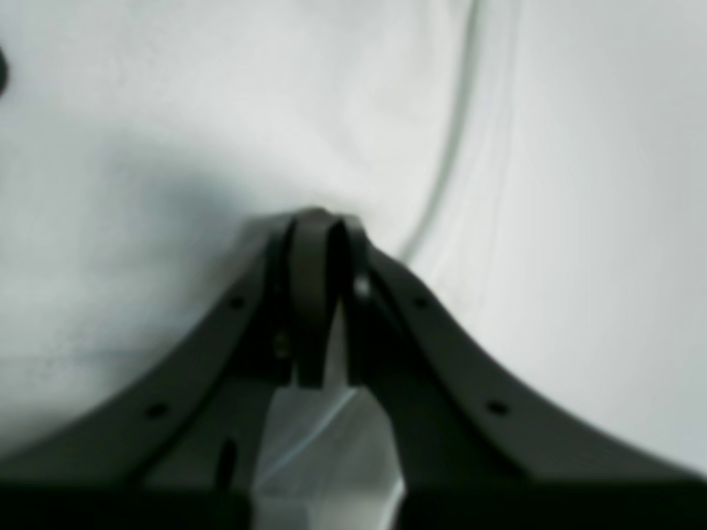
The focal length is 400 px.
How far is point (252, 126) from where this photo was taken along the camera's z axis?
0.372ft

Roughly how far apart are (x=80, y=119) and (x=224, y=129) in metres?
0.038

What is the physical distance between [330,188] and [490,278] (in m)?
0.065

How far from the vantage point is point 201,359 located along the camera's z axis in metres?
0.068

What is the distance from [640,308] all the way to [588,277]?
27mm

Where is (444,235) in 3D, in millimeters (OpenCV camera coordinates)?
(30, -10, 135)

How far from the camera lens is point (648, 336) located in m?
0.161

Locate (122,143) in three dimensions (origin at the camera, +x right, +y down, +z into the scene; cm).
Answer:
(-6.4, -3.3, 10.7)

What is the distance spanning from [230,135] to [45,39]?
5.1 centimetres

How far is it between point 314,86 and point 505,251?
0.083 m

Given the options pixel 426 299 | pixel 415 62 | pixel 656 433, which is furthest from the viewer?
pixel 656 433

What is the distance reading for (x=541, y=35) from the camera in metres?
0.129

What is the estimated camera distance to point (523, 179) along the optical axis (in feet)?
0.452

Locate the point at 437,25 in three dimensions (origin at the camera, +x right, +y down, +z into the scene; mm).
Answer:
(25, -71, 122)

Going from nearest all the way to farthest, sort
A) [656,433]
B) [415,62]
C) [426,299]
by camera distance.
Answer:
[426,299] < [415,62] < [656,433]

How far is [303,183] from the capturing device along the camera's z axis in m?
0.115

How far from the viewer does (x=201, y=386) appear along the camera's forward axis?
0.061 meters

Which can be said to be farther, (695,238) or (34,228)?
(695,238)

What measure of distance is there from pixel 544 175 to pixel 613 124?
0.096ft

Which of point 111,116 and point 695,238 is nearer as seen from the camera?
point 111,116

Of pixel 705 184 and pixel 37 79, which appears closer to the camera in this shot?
pixel 37 79

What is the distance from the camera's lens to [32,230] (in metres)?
0.107

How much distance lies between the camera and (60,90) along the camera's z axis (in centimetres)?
10.2
